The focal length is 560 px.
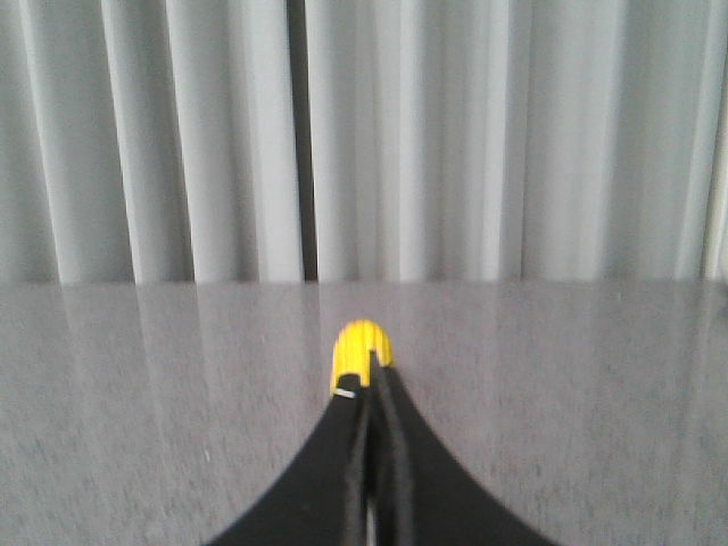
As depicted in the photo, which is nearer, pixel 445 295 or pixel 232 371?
pixel 232 371

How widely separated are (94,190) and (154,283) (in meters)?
0.150

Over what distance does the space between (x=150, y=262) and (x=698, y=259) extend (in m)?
0.749

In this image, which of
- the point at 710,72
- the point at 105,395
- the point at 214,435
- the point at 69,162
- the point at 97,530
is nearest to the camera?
the point at 97,530

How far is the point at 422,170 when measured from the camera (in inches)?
28.36

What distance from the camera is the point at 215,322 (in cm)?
63.3

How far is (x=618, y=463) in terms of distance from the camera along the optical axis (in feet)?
1.203

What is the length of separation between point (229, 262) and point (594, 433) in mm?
551

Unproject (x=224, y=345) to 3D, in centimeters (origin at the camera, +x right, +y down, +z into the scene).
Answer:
(-13.8, 8.7, 57.0)

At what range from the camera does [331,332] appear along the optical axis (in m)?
0.596

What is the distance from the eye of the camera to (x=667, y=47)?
699 millimetres

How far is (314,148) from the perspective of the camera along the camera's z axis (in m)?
0.732

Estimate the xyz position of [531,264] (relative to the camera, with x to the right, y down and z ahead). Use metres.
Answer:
(0.237, 0.006, 0.776)

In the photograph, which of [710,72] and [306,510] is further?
[710,72]

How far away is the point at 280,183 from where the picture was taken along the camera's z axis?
756 mm

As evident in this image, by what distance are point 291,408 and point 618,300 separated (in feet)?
1.451

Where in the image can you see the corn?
[361,345]

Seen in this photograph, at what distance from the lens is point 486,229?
746 mm
